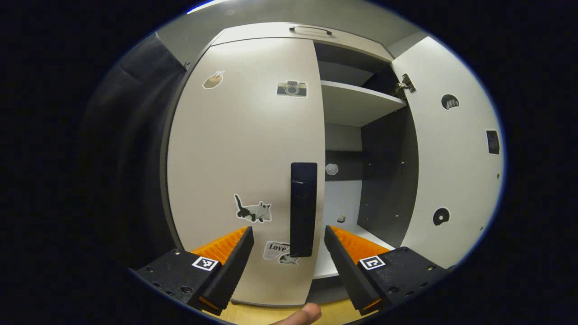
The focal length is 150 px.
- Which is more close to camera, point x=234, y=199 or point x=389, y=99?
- point x=234, y=199
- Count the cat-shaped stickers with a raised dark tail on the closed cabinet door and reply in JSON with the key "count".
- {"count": 1}
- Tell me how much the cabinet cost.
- I can't tell the cabinet's price from a photo.
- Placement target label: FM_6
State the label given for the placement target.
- The placement target label is FM_6.
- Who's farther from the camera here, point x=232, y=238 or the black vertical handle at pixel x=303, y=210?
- the black vertical handle at pixel x=303, y=210
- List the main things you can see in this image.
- I can see a pale cabinet with stickers on its doors, shelves inside, a black vertical handle, an orange and black gripper, and a fingertip at the bottom.
